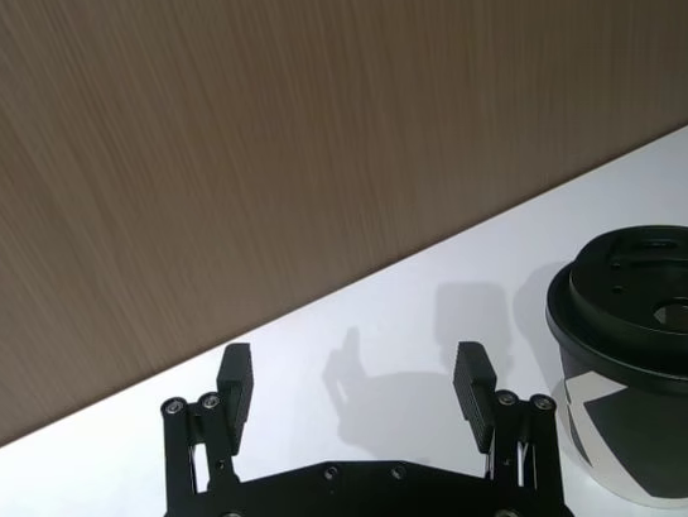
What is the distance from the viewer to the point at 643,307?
7.97 inches

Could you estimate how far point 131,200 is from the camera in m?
0.33

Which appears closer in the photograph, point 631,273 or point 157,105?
point 631,273

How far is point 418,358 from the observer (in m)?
0.34

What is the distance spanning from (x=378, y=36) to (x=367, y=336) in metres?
0.22

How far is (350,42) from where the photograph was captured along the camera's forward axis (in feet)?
1.17

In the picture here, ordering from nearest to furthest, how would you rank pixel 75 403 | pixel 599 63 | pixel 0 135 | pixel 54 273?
1. pixel 0 135
2. pixel 54 273
3. pixel 75 403
4. pixel 599 63

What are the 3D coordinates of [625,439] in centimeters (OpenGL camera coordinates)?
(12.2, -7.9, -21.6)

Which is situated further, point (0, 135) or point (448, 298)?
point (448, 298)

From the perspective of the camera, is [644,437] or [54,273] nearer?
[644,437]

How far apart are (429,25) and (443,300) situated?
212mm

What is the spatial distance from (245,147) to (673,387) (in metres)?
0.28

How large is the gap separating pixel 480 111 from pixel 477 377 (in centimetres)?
33.2

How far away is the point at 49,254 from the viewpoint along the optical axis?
31.5 cm

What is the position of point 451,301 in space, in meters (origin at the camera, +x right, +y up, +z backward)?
(0.083, -0.033, -0.388)

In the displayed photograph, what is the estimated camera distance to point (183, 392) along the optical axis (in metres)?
0.36

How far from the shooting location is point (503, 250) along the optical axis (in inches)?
16.98

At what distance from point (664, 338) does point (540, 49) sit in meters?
0.34

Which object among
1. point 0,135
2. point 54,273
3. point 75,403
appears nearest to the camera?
point 0,135

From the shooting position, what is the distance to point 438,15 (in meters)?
0.38

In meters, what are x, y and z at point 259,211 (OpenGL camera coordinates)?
(-0.064, 0.035, -0.375)

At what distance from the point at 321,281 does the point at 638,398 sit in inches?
10.57

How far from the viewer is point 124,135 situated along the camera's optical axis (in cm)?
31.0
